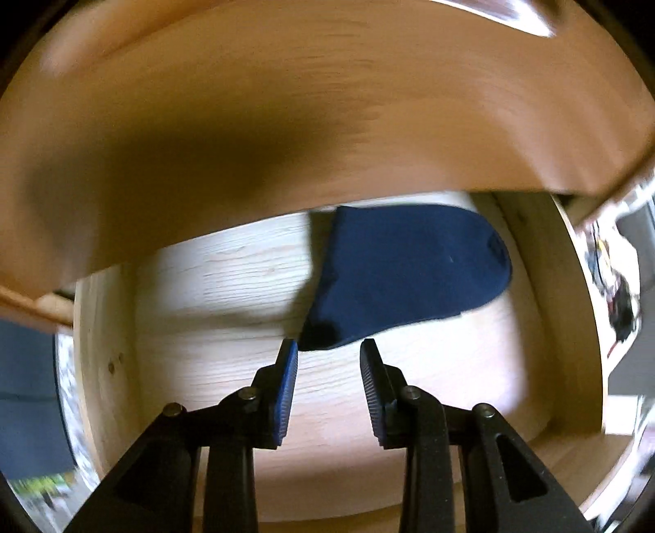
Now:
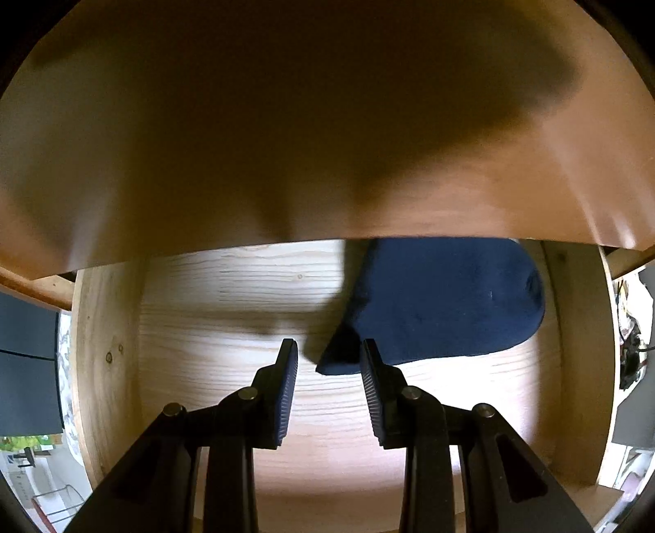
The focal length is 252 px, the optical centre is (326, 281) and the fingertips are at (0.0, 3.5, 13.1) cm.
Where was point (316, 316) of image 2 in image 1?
[292, 303]
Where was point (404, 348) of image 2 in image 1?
[375, 319]
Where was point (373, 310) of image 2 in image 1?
[342, 288]
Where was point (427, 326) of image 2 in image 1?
[395, 295]
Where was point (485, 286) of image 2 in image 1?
[446, 250]
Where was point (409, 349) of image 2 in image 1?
[380, 320]
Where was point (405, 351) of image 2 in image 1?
[377, 322]
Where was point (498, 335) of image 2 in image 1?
[467, 294]
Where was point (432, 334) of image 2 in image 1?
[400, 302]
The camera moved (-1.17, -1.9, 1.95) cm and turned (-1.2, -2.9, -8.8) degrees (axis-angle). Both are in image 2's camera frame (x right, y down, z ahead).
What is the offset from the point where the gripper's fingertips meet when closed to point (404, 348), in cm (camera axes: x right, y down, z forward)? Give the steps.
Same point in image 1: (375, 319)
Lens distortion: too large to triangulate
Estimated depth ≈ 14.8 cm
Right of the camera ≈ 4.8 cm
Down from the camera ≈ 4.1 cm
Offset = (right, down, depth) − fingertips = (4.8, 4.1, 14.8) − (0.0, 3.5, 13.1) = (4.8, 0.6, 1.7) cm
Would the fingertips close on that exact spot? maybe
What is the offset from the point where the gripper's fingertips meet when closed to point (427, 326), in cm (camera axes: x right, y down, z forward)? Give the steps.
Same point in image 1: (395, 295)
Lens distortion: too large to triangulate
Estimated depth ≈ 15.0 cm
Right of the camera ≈ 6.5 cm
Down from the camera ≈ 2.9 cm
Offset = (right, down, depth) − fingertips = (6.5, 2.9, 15.0) − (0.0, 3.5, 13.1) = (6.5, -0.6, 1.9) cm
Would the fingertips close on that exact spot? no
